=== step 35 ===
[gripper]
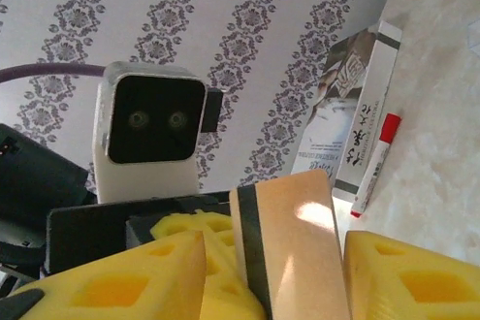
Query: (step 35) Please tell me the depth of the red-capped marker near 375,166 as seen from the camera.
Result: 500 millimeters.
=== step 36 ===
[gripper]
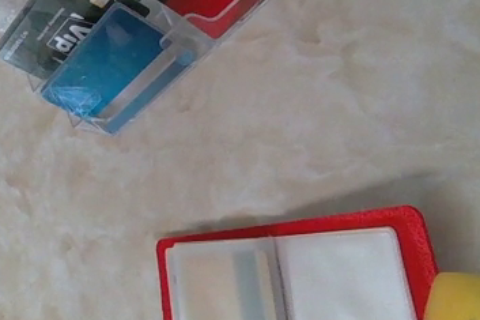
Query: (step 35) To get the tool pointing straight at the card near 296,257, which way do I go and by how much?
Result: Right by 5 millimeters, down by 1 millimeter.
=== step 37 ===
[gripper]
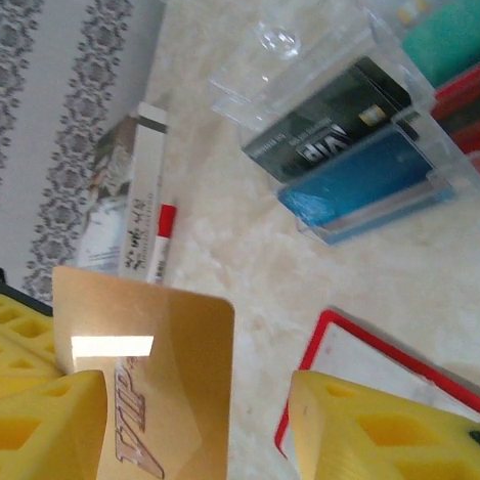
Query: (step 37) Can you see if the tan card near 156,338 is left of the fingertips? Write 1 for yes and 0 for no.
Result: 1
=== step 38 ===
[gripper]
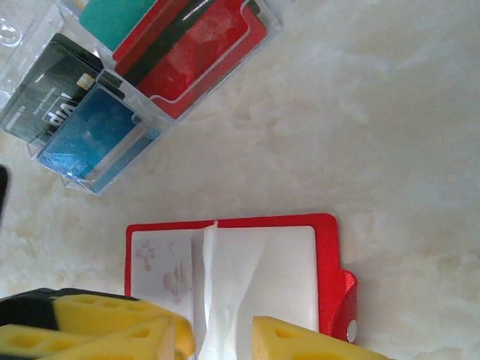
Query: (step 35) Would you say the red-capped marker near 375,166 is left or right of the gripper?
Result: Right.
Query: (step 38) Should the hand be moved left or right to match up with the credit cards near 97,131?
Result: Left.
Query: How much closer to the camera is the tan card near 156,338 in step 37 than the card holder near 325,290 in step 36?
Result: 127 millimeters.
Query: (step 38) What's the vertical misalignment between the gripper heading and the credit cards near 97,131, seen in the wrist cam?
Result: Up by 16 millimeters.
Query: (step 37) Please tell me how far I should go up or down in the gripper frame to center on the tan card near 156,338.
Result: Up by 9 millimeters.
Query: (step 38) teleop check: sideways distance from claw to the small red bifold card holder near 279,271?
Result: Right by 39 millimeters.
